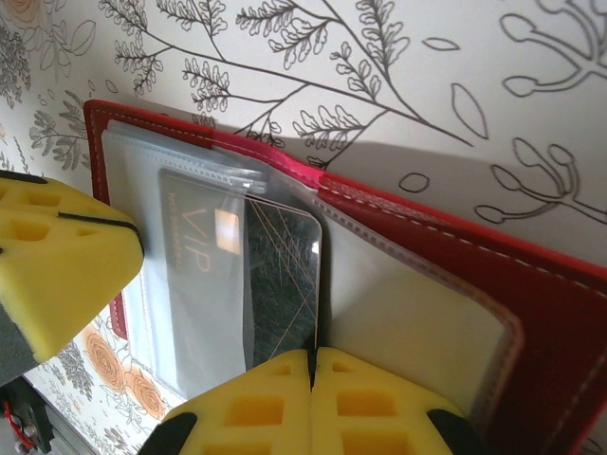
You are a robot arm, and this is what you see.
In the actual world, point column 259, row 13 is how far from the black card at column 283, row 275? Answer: 2.5 inches
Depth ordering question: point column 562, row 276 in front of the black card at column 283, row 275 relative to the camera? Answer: yep
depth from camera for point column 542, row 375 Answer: 2.6 inches
